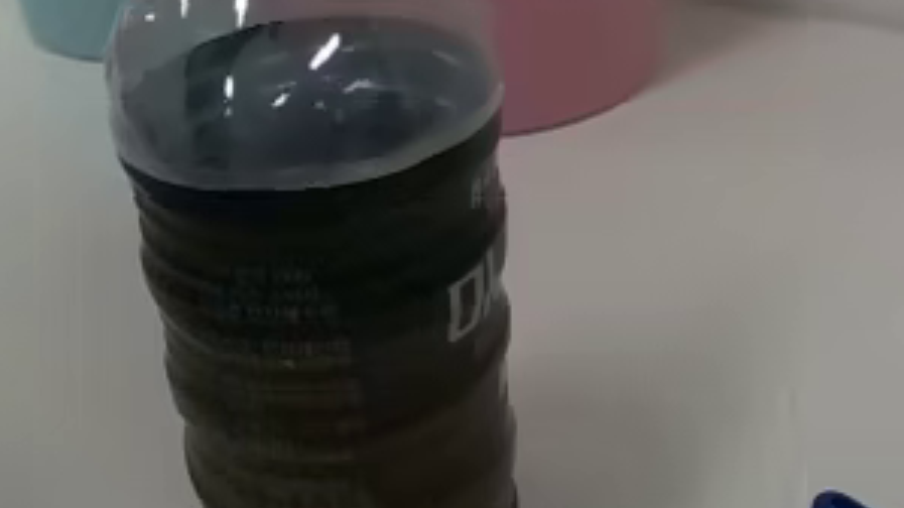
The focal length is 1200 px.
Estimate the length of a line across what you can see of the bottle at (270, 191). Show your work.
Real span ~ 6.3 cm
Opposite edges: (133, 197), (501, 181)
Span in pixels = sqrt((501 - 133)**2 + (197 - 181)**2) = 368 px
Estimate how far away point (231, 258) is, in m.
0.191
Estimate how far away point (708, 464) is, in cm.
29.2
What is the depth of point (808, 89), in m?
0.450
